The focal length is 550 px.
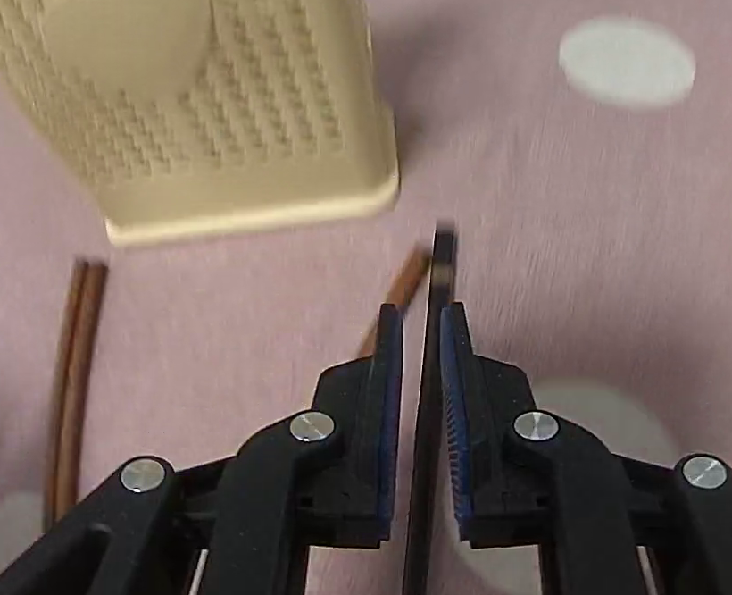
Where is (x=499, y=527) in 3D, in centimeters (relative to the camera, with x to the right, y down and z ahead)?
(1.8, 3.4, 7.2)

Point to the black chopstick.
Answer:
(433, 320)

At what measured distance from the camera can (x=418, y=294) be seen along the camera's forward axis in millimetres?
189

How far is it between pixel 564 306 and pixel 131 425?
157mm

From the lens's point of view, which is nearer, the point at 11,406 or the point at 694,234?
the point at 694,234

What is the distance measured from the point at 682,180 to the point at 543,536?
175 mm

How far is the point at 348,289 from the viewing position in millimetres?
197

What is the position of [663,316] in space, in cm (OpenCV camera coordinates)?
(9.8, 1.0, 16.5)

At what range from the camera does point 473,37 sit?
0.26 metres

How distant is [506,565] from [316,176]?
144 millimetres

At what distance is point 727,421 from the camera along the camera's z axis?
0.14 metres

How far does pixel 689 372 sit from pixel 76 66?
8.54 inches

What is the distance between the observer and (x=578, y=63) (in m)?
0.23

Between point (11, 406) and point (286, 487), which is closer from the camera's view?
point (286, 487)

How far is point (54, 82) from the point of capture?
0.15 meters

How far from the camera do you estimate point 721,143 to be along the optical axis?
193 mm

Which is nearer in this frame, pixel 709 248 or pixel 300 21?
pixel 300 21

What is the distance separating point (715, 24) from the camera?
0.23m
